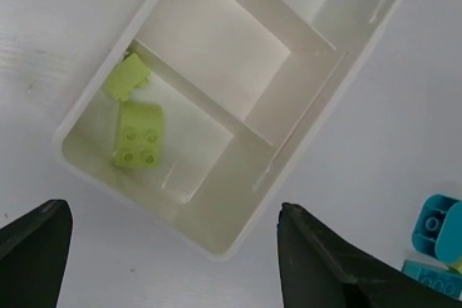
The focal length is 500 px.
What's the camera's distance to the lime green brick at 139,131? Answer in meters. approximately 0.366 m
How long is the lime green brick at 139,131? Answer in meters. approximately 0.048 m
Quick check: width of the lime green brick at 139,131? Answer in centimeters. approximately 3.3 cm
